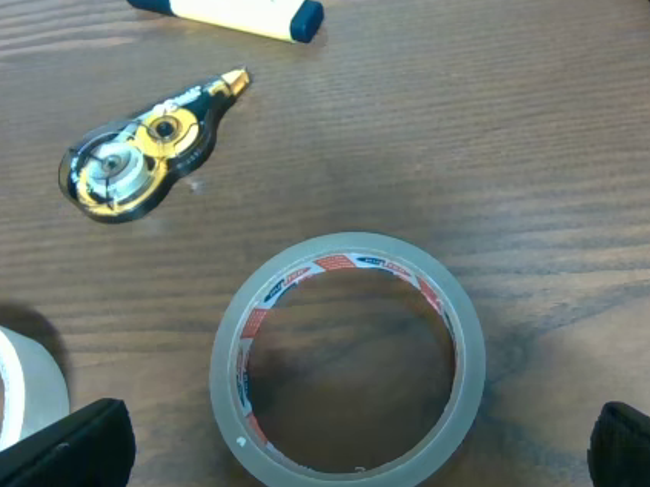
Q: in the picture how much farther away point (222,286) is than point (592,297)
Report lengths in centimetres.
A: Approximately 2.8 centimeters
Q: How far into the scene is point (447,295), counting from the camera? Report lengths in centimetres.
A: Approximately 17.2 centimeters
Q: Quick one: depth of point (470,352)? Report lengths in centimetres.
A: Approximately 16.2 centimeters
Q: Who's farther from the camera here, point (470,20) or point (40,437)?
A: Point (470,20)
